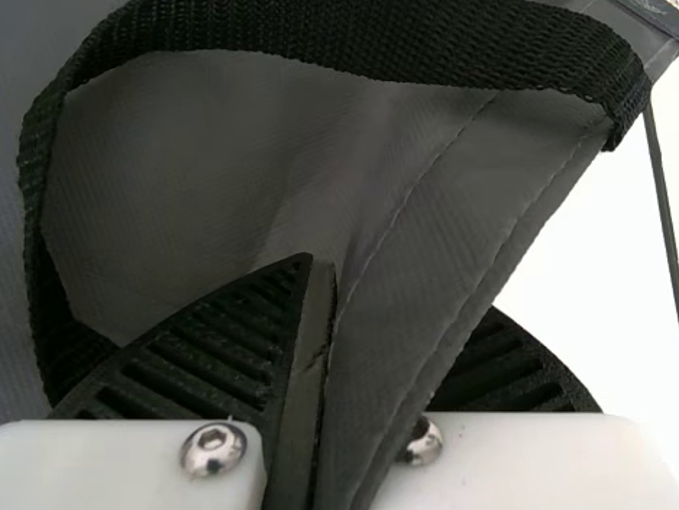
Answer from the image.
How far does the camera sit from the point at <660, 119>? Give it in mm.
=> 525
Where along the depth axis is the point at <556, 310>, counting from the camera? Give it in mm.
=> 433
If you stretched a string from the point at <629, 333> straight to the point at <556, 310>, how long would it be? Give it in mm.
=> 90
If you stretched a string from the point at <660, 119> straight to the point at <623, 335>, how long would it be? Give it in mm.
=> 223
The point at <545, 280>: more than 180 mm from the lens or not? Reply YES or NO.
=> YES.
